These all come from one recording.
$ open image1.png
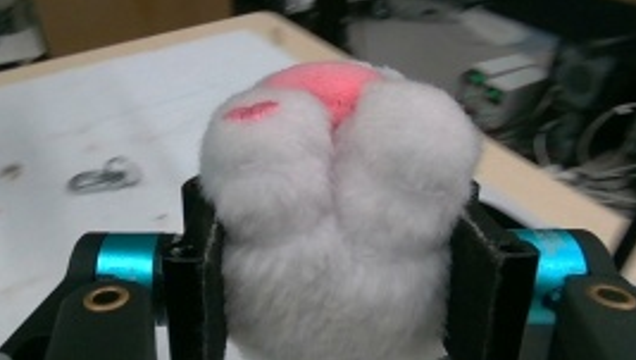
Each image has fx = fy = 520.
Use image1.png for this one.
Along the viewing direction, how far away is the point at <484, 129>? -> It's about 1.8 m away.
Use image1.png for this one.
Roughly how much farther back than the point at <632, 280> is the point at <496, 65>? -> That's about 1.4 m.
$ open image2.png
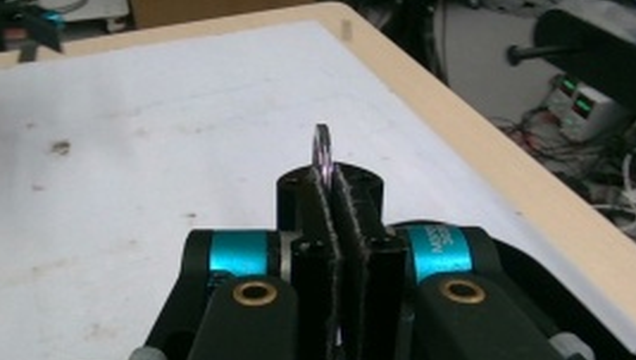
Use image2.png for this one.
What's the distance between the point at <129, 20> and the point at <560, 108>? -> Just about 1.6 m.
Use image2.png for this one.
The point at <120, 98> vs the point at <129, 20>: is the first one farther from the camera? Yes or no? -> No
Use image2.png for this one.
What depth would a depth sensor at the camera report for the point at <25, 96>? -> Somewhere near 0.5 m.
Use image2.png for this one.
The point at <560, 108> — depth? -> It's about 1.7 m away.
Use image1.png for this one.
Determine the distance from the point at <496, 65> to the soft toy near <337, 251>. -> Close to 1.9 m.
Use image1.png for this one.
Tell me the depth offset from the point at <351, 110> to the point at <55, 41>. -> By about 1.8 m.
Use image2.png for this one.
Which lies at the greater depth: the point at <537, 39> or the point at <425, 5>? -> The point at <425, 5> lies farther out.
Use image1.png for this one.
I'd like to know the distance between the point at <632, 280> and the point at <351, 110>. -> 0.4 m
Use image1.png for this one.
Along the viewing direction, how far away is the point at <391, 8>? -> Estimated at 2.6 m.
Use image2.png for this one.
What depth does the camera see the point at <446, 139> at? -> 0.5 m.
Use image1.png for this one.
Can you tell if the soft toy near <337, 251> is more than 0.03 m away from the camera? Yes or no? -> Yes
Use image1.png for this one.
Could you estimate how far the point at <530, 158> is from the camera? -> Approximately 1.6 m.
